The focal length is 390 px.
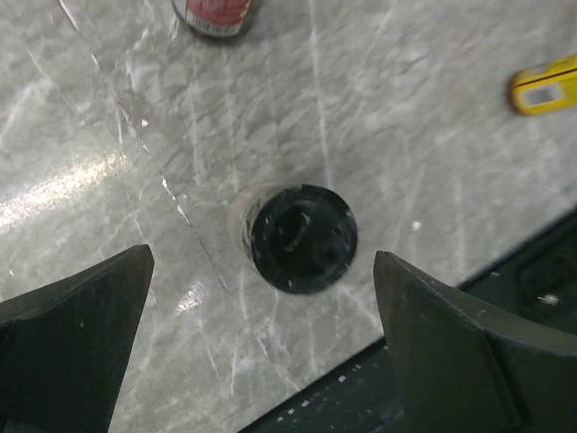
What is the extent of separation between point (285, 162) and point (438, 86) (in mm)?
158

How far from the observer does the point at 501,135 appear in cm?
37.0

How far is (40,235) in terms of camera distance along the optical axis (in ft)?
0.894

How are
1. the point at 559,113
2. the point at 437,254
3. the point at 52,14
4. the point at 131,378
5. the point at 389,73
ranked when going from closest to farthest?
the point at 52,14, the point at 131,378, the point at 389,73, the point at 437,254, the point at 559,113

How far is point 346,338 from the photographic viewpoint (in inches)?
13.57

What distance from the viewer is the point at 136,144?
11.21 inches

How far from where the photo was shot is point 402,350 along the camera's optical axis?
11.6 cm

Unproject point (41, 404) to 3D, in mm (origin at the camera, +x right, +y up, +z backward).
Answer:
(-52, -40, -80)

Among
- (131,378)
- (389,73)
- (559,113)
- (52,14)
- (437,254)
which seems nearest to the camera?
(52,14)

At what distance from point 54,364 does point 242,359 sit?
0.252 meters

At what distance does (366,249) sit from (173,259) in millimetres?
164

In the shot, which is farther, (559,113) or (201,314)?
(559,113)

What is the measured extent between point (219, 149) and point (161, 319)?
0.459 ft

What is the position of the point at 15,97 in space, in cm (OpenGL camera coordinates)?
(-19.0, 8.2, -26.1)

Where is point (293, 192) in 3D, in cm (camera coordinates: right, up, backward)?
(0.3, 1.3, -20.7)

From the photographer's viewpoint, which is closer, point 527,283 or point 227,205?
point 227,205

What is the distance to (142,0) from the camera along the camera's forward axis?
0.911ft

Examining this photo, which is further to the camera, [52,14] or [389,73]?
[389,73]

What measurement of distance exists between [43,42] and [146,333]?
0.734 ft

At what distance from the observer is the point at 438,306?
9.2 centimetres

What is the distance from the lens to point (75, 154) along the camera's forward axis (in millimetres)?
274

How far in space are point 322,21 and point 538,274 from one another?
1.036 feet

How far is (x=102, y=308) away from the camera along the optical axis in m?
0.107
